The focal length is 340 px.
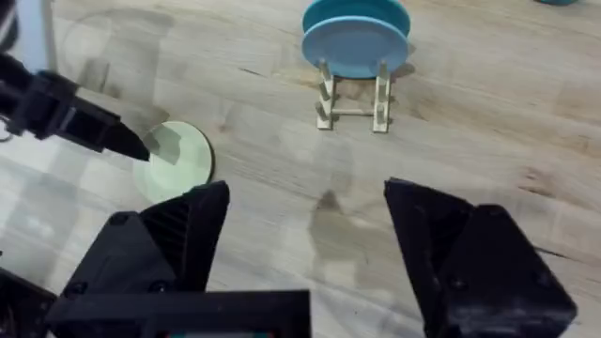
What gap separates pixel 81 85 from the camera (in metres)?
0.508

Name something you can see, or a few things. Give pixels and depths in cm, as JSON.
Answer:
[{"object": "rack", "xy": [354, 98], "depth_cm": 42.9}, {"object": "plate", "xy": [177, 162], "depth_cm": 46.4}]

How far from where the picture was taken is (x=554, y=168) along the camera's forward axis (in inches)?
14.96

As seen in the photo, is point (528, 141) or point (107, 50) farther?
point (107, 50)

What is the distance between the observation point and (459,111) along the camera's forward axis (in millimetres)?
405

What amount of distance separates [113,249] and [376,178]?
33.0cm

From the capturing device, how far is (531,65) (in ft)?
1.297

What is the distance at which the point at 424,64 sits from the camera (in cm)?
41.8

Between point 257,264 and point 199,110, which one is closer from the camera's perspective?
point 257,264

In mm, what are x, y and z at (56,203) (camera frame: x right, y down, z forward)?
(-358, 57, 496)

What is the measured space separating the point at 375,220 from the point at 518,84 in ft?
0.750

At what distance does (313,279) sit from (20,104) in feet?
1.143

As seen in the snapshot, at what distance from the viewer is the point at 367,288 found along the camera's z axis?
0.404 meters

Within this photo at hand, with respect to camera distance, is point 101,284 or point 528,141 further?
point 528,141

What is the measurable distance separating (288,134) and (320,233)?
0.131 meters

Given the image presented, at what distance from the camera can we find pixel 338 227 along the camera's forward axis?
0.417m

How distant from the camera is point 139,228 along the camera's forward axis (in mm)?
133

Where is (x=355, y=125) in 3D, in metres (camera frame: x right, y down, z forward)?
(0.063, -0.048, 0.426)
